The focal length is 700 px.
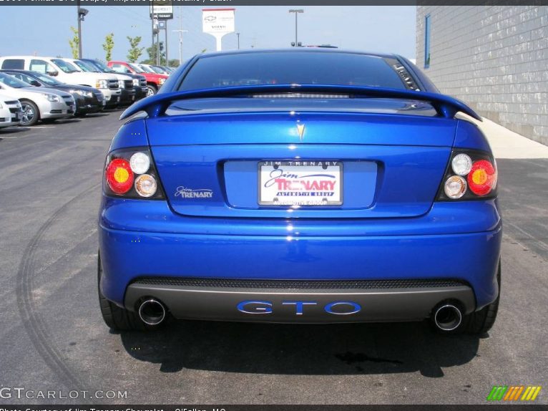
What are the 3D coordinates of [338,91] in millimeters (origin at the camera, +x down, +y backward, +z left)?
(-551, -3358, -313)

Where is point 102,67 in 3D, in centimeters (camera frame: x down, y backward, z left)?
(-556, -2810, 692)

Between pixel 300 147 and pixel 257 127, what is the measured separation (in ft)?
0.68

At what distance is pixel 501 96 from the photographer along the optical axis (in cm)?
1760

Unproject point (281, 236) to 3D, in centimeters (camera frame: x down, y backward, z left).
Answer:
(13, -291, -3)

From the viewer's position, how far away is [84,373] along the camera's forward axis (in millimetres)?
3332

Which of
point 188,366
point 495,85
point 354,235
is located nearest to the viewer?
point 354,235

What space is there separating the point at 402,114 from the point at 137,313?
152 centimetres

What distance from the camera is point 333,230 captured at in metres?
2.92

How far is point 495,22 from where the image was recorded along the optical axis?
1824 cm

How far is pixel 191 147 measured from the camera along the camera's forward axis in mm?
3012

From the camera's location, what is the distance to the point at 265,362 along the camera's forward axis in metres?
3.50

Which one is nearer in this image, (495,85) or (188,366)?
(188,366)

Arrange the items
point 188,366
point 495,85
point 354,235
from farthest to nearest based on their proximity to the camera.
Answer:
point 495,85 → point 188,366 → point 354,235

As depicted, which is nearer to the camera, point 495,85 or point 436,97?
point 436,97

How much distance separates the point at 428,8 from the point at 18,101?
1745 centimetres

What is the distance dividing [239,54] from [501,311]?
2318mm

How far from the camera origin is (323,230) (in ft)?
9.58

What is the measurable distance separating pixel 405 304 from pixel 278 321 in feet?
1.80

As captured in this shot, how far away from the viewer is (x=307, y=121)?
298 cm

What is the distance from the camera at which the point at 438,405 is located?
301 cm

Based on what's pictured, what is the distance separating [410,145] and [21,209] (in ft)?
18.5
